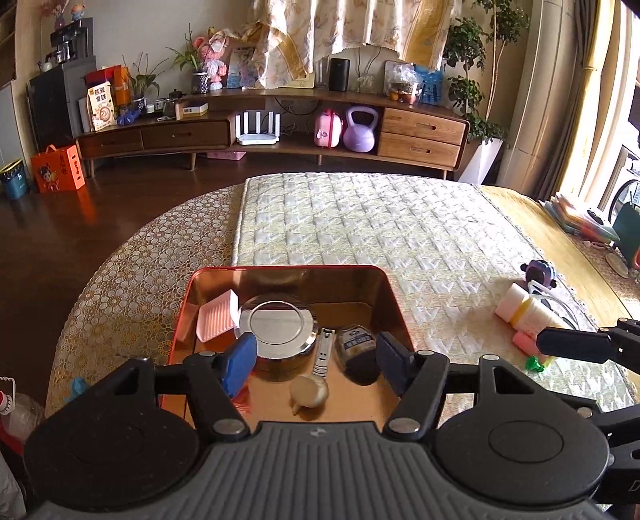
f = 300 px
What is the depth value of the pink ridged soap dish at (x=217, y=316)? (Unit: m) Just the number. 0.265
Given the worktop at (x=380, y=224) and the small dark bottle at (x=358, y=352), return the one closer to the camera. small dark bottle
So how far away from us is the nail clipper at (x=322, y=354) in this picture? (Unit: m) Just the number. 0.260
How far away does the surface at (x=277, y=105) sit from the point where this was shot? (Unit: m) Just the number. 1.669
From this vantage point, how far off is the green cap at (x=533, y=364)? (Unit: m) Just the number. 0.253
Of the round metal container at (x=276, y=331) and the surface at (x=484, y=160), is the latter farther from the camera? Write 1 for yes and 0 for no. 1
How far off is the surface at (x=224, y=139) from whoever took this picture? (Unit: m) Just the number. 1.534
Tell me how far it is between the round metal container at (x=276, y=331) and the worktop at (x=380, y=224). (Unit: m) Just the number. 0.266
